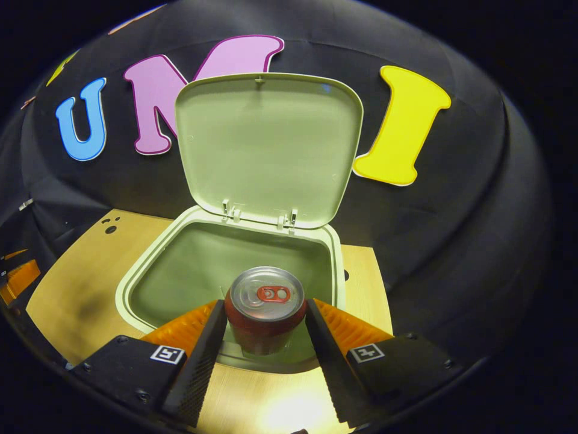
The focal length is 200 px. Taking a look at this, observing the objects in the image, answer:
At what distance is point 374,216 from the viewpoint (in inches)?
18.89

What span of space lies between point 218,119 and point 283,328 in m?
0.212

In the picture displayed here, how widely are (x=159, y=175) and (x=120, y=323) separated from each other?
0.452 m

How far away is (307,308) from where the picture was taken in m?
0.130

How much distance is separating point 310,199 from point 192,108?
0.178 m

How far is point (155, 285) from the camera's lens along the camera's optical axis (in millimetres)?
164

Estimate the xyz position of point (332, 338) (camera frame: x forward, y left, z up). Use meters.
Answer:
(0.082, -0.026, -0.072)

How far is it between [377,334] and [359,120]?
0.613 feet

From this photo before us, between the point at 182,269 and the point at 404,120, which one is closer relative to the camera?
the point at 182,269

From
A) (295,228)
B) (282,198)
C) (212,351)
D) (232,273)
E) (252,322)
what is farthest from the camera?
(232,273)

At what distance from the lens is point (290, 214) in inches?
9.65

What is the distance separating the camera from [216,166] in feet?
0.671

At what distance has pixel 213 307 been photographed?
0.116 meters

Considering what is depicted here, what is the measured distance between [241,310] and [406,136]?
400 millimetres

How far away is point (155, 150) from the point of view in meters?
0.344

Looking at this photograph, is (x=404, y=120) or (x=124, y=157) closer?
(x=404, y=120)

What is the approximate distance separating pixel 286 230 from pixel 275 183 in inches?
2.95

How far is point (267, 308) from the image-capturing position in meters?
0.104

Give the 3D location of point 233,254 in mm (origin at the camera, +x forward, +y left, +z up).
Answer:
(318, 95, -73)

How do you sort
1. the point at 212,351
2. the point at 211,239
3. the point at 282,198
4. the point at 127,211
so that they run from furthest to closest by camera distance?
the point at 127,211
the point at 211,239
the point at 282,198
the point at 212,351

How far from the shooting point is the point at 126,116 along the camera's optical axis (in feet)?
0.857

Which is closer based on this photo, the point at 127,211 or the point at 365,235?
the point at 365,235

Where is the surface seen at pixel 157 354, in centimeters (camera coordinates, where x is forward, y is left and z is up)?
(4.6, 5.3, -6.7)
